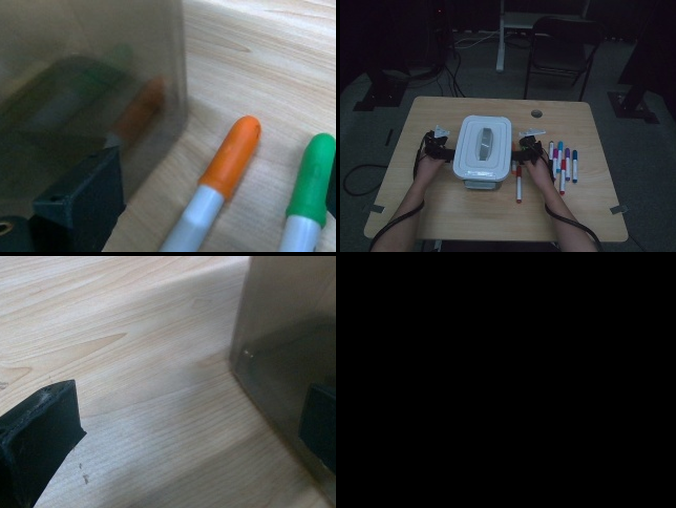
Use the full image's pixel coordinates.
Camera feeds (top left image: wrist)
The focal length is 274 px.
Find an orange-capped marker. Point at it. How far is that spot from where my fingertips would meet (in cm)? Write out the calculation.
Where the fingertips would meet: pixel (219, 165), depth: about 11.2 cm
Orange-capped marker: pixel (233, 155), depth: about 13.5 cm
Forward = object depth - fingertip depth = 13.5 - 11.2 = 2.3 cm
Right of the fingertips: about 0.9 cm
Down from the fingertips: about -0.4 cm
Total distance = sqrt(forward^2 + right^2 + down^2) = sqrt(2.3^2 + 0.9^2 + (-0.4)^2) = 2.5 cm
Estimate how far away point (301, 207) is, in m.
0.118
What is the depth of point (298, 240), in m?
0.113
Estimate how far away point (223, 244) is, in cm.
12.8
